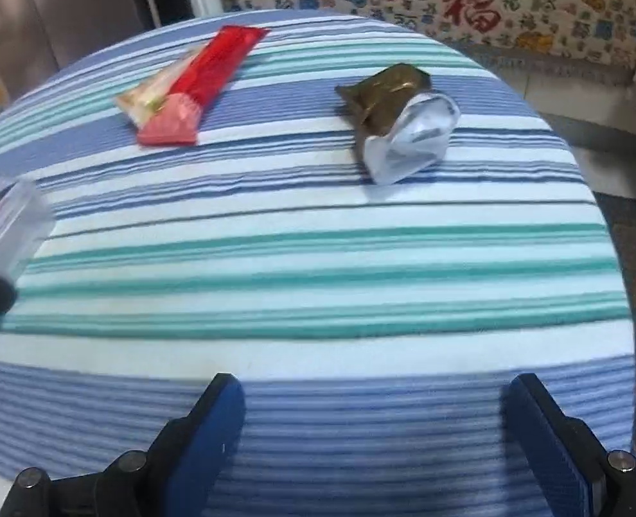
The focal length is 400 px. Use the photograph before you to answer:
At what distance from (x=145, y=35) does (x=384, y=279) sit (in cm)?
45.3

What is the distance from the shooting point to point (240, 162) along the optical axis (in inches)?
7.75

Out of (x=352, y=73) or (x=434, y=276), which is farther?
(x=352, y=73)

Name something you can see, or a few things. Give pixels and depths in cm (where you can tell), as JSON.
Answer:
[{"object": "box", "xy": [0, 223]}, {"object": "gold wrapper", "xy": [395, 108], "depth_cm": 15.9}]

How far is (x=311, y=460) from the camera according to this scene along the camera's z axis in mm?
106

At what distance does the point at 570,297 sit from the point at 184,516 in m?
0.14

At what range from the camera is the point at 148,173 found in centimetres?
20.4

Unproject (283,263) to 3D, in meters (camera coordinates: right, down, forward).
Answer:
(-0.013, 0.002, 0.152)

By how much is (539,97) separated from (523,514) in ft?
3.03

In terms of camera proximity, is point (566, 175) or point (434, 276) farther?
point (566, 175)

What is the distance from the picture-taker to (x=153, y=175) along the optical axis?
20.3 centimetres

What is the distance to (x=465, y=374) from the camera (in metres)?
0.12

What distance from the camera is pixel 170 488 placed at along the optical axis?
0.220 ft

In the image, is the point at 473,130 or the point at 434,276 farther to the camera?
the point at 473,130

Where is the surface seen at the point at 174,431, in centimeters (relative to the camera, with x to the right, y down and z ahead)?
(-3.6, 4.0, 8.4)

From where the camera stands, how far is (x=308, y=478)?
0.336 feet

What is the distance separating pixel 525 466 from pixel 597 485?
4.4 cm

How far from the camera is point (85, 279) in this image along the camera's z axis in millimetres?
163
